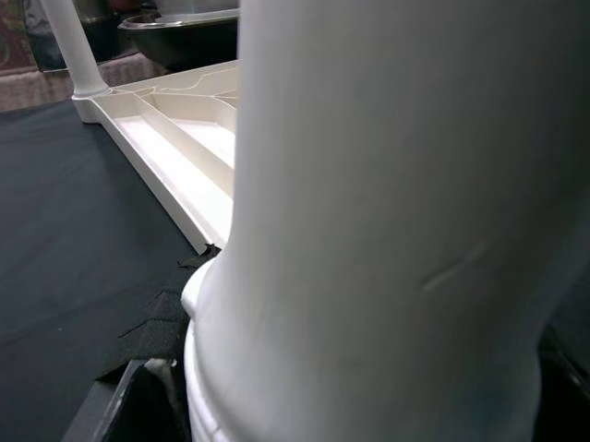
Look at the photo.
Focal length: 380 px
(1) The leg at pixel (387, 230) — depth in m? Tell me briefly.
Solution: I'd estimate 0.065 m.
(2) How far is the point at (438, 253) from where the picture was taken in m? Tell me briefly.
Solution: It's 0.063 m away.
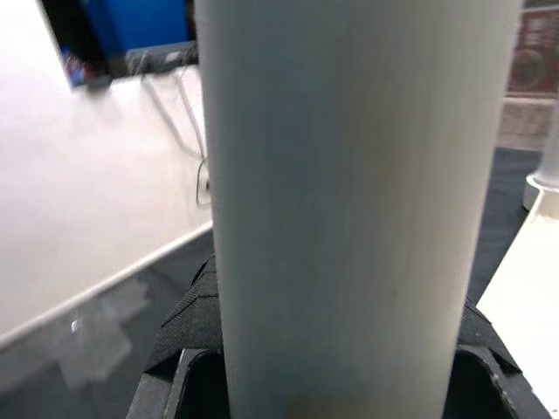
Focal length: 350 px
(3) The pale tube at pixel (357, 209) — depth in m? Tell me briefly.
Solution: I'd estimate 0.045 m.
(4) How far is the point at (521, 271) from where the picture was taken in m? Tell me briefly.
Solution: It's 0.301 m away.
